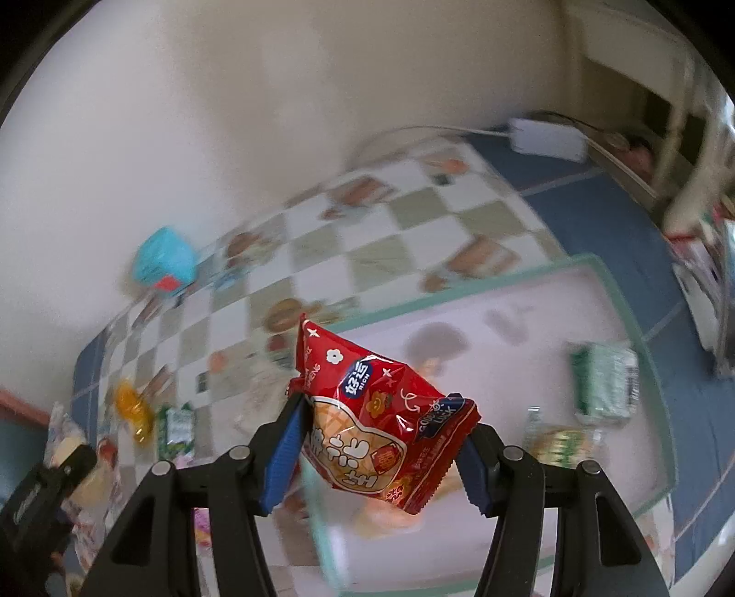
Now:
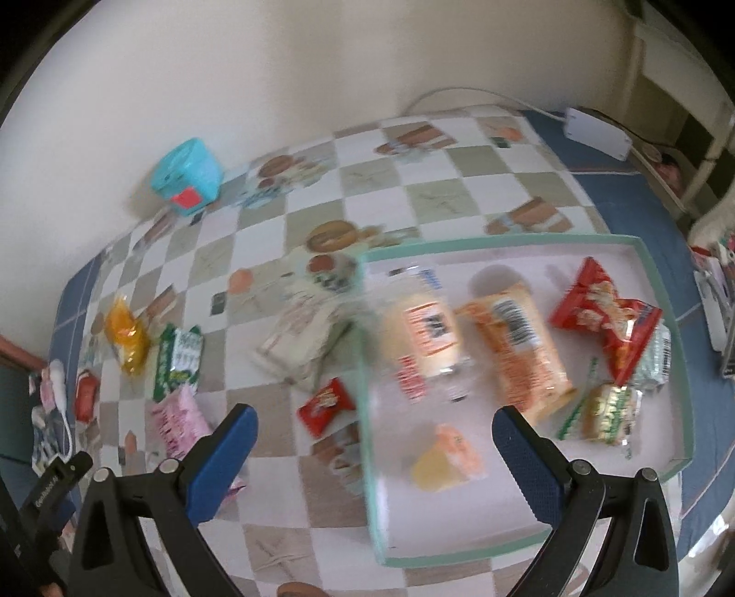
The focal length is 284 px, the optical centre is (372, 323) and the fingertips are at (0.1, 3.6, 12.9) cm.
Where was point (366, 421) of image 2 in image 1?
[311, 483]
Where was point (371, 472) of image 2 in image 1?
[320, 524]
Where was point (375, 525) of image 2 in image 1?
[327, 566]
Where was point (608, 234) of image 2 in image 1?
[560, 259]
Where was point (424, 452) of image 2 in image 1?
[363, 508]
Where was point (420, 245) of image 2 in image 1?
[356, 319]
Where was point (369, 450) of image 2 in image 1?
[318, 506]
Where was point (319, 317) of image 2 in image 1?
[274, 395]
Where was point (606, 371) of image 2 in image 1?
[557, 416]
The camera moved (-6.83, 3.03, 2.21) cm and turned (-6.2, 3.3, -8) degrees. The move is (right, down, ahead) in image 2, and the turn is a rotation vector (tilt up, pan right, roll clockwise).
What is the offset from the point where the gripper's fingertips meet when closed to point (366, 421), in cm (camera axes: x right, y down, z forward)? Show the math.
Same point in image 1: (311, 483)
Lens distortion: too large to triangulate
Depth by eye ≈ 17.3 cm
Right of the camera ≈ -0.4 cm
Down from the camera ≈ 6.3 cm
Offset = (right, down, depth) - fingertips = (-0.4, 6.3, 17.3) - (0.1, 3.6, 12.9) = (-0.5, 2.7, 4.4) cm
Between the fingers? no
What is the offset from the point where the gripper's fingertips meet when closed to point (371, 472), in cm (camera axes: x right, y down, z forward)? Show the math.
Same point in image 1: (320, 524)
Lens distortion: too large to triangulate
Depth by eye ≈ 16.3 cm
Right of the camera ≈ -0.1 cm
Down from the camera ≈ 9.5 cm
Offset = (right, down, depth) - fingertips = (-0.1, 9.5, 16.3) - (0.1, 3.6, 12.9) = (-0.2, 5.9, 3.4) cm
Between the fingers? no
